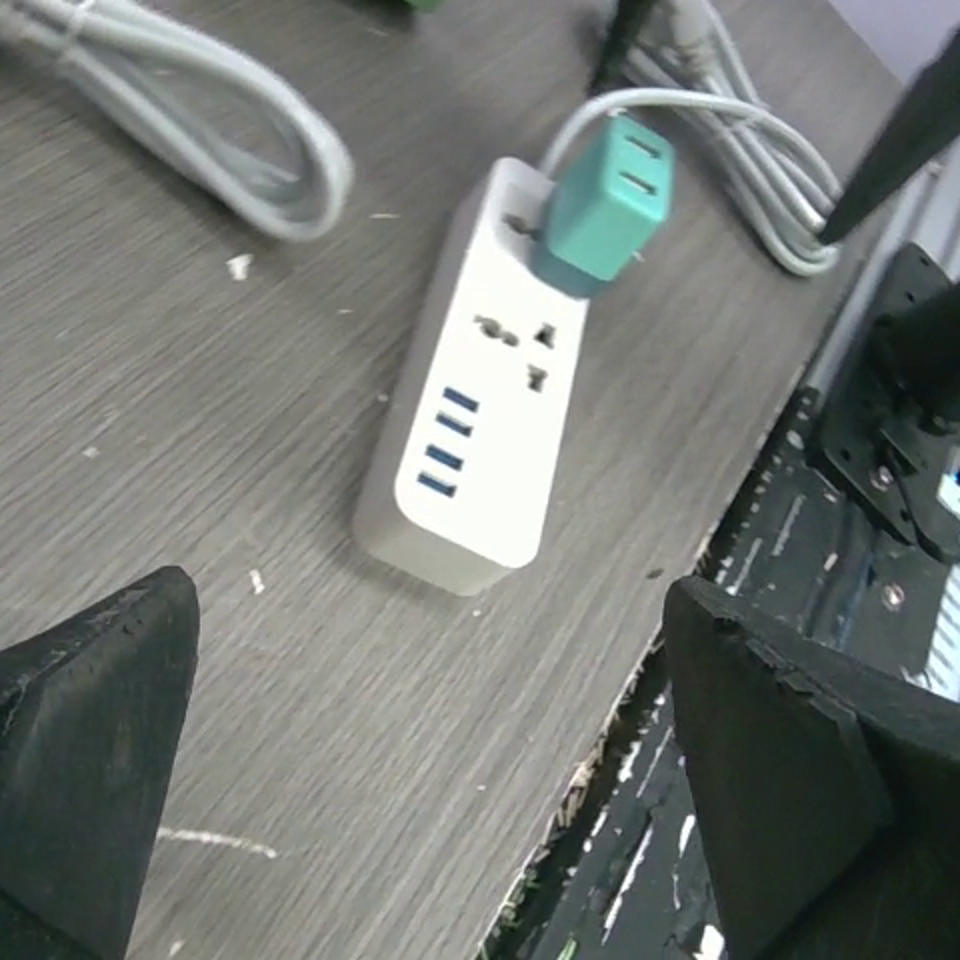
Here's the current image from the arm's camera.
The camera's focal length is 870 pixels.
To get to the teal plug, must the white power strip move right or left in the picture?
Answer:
Right
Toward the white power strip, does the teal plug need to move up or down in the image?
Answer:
Down
